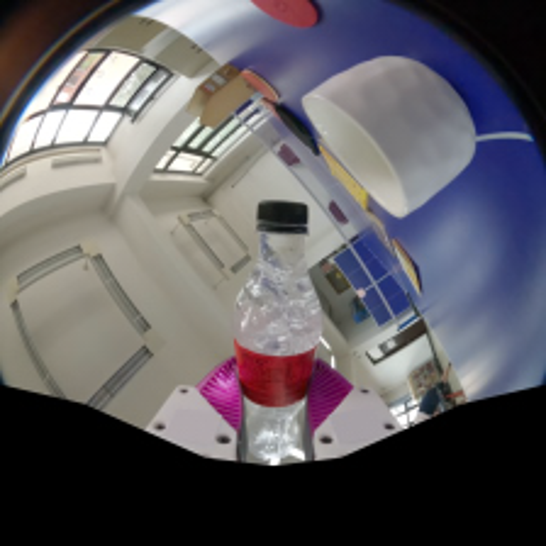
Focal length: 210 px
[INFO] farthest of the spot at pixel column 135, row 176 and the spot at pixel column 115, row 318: spot at pixel column 135, row 176
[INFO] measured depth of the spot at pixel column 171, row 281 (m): 3.19
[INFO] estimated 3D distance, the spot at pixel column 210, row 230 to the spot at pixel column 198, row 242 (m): 1.70
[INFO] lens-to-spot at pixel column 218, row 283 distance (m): 4.66
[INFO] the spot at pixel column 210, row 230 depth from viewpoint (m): 5.86
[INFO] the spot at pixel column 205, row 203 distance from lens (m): 6.64
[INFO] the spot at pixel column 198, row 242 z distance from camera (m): 4.28
